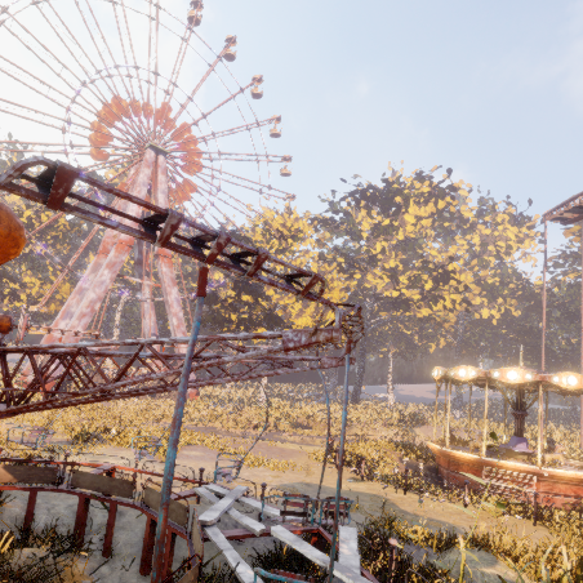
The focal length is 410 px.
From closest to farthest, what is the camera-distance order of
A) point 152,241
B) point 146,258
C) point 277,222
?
1. point 152,241
2. point 277,222
3. point 146,258

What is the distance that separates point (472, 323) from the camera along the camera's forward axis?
2668 inches

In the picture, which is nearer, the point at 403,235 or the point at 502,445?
the point at 502,445

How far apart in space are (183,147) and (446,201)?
108 ft

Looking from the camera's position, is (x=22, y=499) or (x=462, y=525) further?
(x=462, y=525)

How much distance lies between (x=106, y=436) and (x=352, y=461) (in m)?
11.5

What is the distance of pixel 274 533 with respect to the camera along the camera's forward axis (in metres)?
6.90

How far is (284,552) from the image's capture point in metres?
7.59

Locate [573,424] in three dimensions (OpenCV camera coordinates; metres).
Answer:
(35.31, 16.99, 52.53)

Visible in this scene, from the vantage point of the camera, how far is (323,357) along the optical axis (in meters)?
5.55

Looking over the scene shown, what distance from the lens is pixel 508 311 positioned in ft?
218

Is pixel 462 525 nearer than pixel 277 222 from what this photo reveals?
Yes

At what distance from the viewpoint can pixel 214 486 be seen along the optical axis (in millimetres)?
9298

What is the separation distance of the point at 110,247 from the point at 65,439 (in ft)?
105

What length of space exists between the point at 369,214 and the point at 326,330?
50.4 m

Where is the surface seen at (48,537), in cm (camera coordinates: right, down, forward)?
(-456, 460, 713)

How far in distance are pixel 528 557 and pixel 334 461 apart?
1011 cm

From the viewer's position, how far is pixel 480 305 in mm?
65459

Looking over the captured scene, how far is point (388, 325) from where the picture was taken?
7063 cm

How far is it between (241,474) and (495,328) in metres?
64.5

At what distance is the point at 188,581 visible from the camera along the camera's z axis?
14.4ft

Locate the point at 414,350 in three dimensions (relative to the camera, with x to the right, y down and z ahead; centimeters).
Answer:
(2145, 1058, 7307)

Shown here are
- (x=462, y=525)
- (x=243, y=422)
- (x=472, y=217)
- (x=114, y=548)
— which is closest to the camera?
(x=114, y=548)
